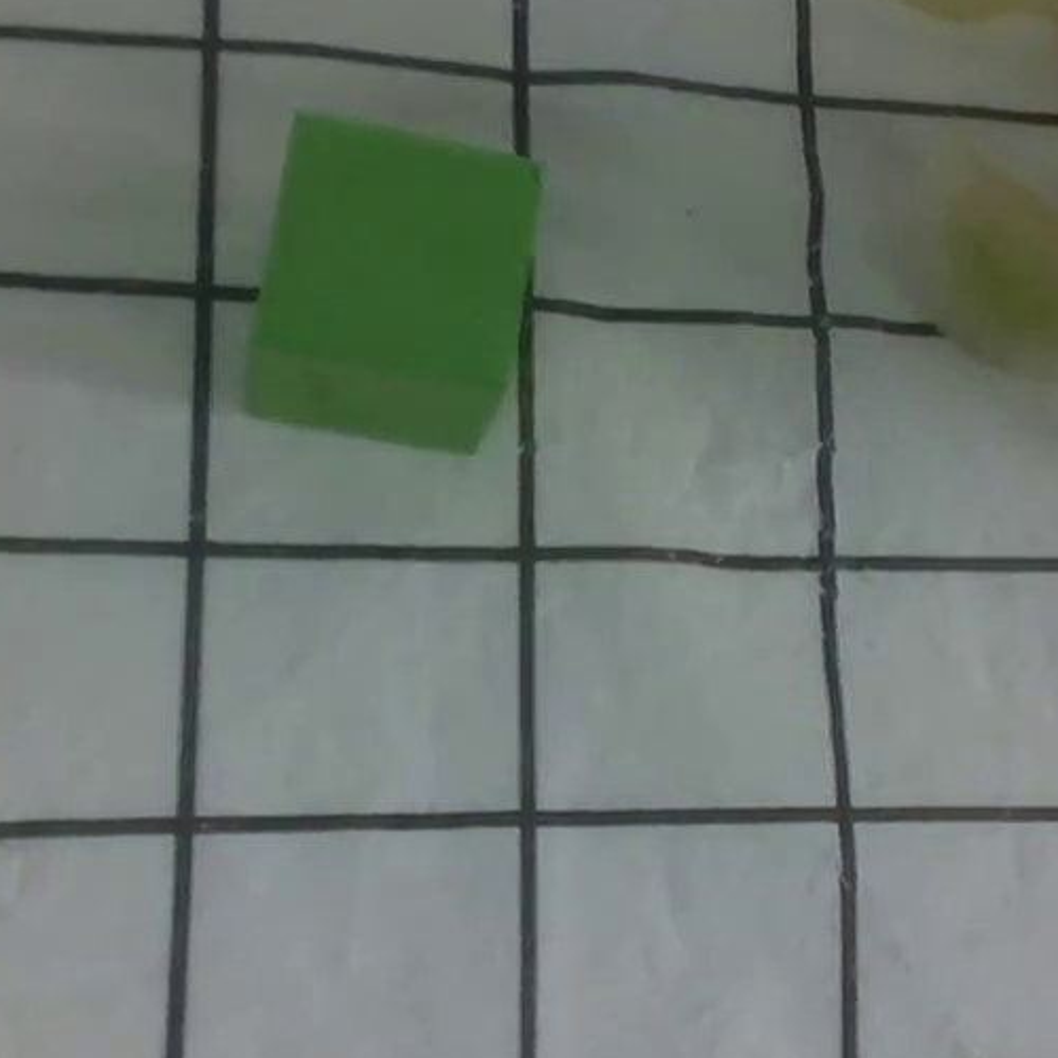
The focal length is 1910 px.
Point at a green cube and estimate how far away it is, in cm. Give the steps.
Pixel: (398, 282)
Endpoints: (365, 438), (427, 136)
Span in pixels = √((427 − 365)² + (438 − 136)²) = 308 px
Actual span ≈ 4.4 cm
Distance = focal length × actual span / span in pixels = 1910 × 4.4 / 308 = 27.3 cm
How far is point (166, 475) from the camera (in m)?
0.276
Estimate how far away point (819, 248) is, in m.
0.310
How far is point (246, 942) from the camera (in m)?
0.263
